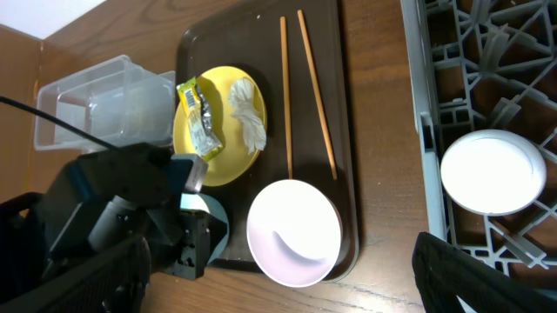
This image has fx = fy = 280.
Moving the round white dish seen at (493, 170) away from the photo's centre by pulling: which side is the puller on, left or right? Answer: Right
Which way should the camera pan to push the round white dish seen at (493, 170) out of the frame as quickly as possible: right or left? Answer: Left
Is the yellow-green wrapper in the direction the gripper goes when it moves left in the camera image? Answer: Yes
